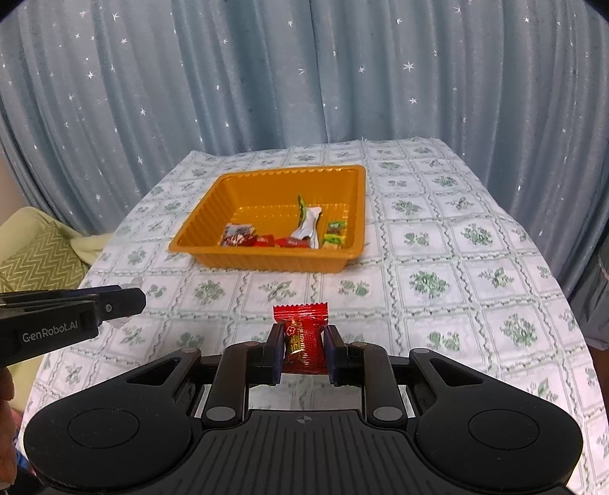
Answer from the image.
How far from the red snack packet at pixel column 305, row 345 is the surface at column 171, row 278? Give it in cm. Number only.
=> 36.4
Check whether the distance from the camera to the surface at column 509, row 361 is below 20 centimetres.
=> No.
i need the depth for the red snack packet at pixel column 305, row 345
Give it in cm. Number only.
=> 13.9
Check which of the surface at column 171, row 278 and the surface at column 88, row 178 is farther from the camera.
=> surface at column 88, row 178
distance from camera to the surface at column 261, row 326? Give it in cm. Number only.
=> 33.9
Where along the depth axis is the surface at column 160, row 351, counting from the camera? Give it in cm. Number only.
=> 32.6
